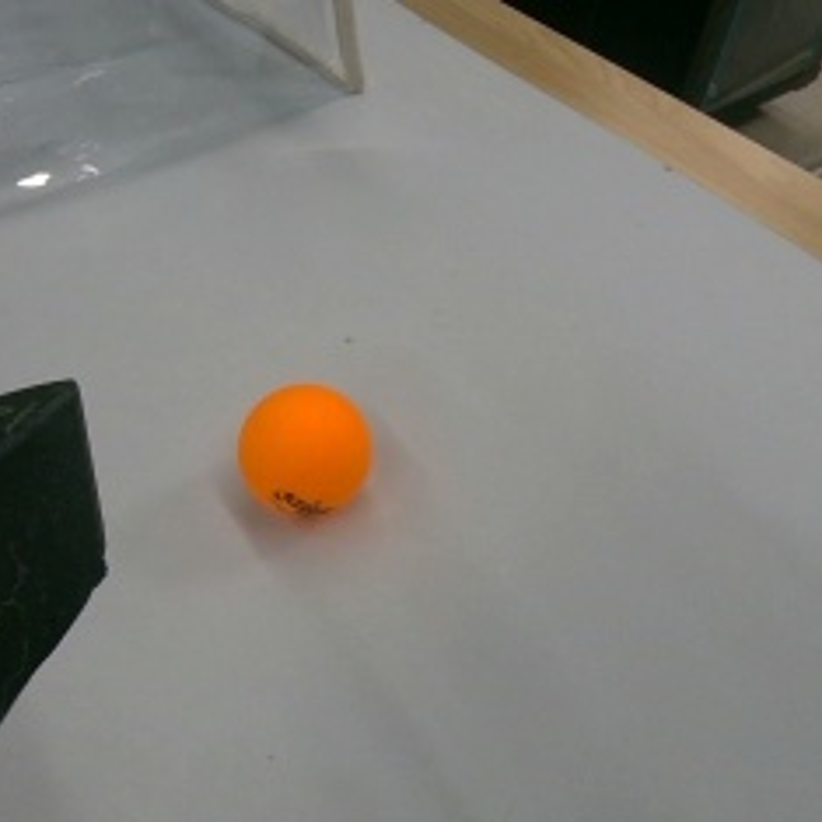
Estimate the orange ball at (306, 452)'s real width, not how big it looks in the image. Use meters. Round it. 0.04 meters
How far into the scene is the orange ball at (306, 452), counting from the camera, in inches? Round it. 8 inches
